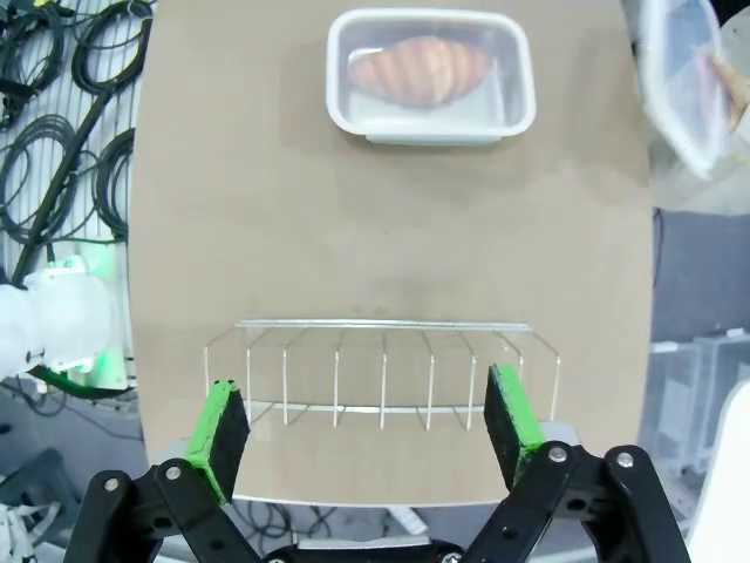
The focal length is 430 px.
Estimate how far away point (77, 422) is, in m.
1.44
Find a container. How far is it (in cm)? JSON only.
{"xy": [496, 110], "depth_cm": 42.0}
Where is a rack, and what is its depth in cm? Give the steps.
Position in the image: (410, 364)
Endpoints: (380, 428), (383, 320)
Apparent span = sqrt((383 - 380)^2 + (428 - 320)^2) = 108 px
Physical span: about 11.4 cm
Distance = focal length * physical span / apparent span = 430 * 11.4 / 108 = 45.4 cm
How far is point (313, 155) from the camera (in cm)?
43.1
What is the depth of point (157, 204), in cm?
43.8
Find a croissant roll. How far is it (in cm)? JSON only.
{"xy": [425, 70], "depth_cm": 36.7}
